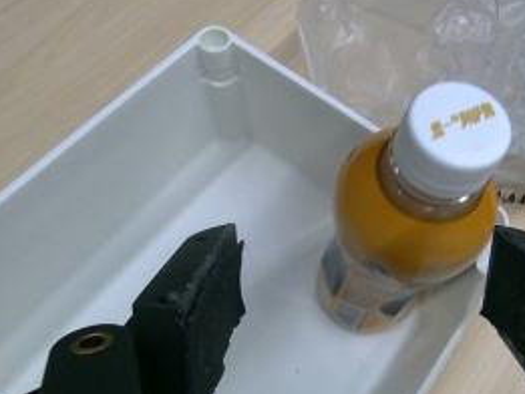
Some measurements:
1. Width across the white printed cap, please.
1: 2.8 cm
2: 5.6 cm
1: 2.8 cm
2. Measure the white printed cap at (455, 131) to the white tray at (218, 145), straight line.
1: 6.7 cm
2: 38.3 cm
3: 21.4 cm
4: 12.0 cm
3: 21.4 cm
3. Say which is more distant from the camera: the white tray or the white printed cap.
1: the white printed cap
2: the white tray
2: the white tray
